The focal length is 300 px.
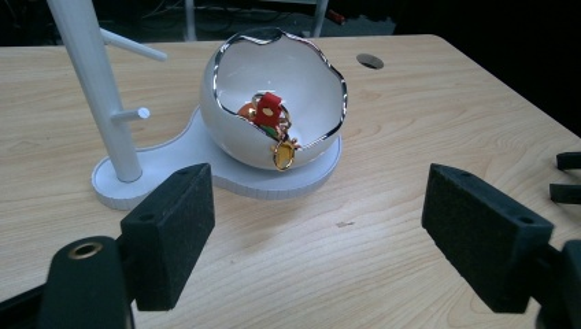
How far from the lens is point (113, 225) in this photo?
10.93 inches

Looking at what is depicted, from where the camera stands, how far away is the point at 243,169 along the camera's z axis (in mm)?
337

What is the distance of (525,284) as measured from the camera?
2.70 inches

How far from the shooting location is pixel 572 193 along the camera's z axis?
39.9cm

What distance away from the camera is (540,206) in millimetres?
415

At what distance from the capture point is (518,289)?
6.9 cm

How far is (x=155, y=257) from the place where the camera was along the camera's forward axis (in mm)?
68
